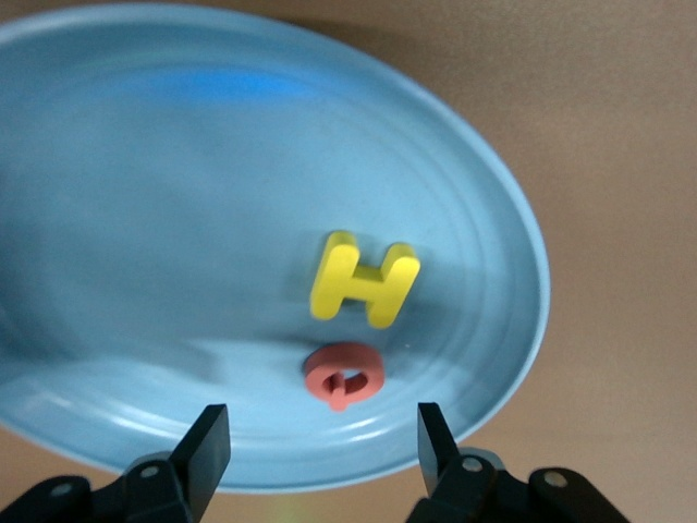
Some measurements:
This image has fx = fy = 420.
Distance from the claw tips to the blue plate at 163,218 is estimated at 3.7in.
